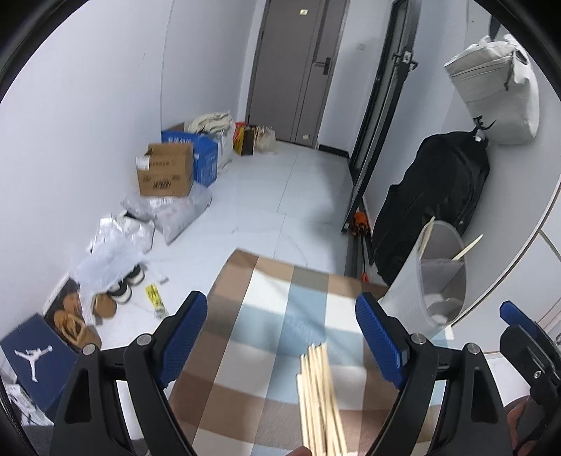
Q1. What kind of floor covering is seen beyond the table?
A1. Pale, glossy tiles

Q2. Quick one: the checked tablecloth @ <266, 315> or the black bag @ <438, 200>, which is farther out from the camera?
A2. The black bag.

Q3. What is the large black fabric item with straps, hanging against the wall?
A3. Backpack

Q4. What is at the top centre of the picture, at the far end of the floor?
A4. A grey door

